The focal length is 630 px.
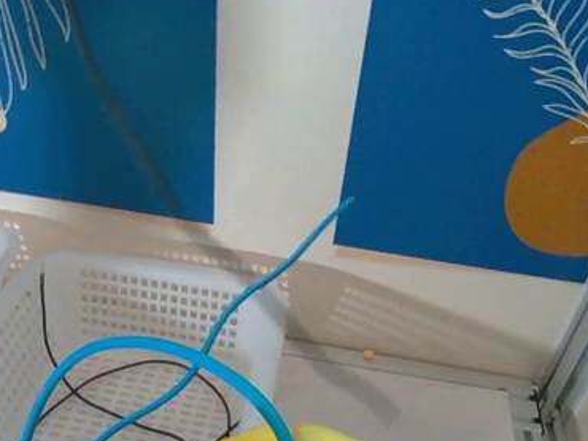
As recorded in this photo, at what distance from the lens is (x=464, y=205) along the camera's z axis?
588mm

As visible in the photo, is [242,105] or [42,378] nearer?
[242,105]

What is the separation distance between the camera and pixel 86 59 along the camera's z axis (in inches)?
21.88

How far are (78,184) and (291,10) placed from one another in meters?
0.288

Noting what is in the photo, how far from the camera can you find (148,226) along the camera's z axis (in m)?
0.656

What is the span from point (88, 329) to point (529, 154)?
46.6 centimetres

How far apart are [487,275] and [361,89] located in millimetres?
236

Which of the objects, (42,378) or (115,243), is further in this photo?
(115,243)

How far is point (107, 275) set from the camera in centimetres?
61.8

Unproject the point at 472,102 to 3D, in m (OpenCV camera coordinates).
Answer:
(0.150, -0.099, 0.528)

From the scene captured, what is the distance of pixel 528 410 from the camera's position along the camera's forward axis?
2.179 ft

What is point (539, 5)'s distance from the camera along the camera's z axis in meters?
0.477

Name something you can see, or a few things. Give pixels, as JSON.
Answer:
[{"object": "blue cable", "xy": [121, 346]}]

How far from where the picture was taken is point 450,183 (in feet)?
1.887

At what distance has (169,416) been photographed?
23.24 inches

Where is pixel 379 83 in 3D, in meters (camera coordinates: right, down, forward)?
(0.071, -0.116, 0.530)

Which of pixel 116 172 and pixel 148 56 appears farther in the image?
pixel 116 172

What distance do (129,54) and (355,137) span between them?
21.2 centimetres
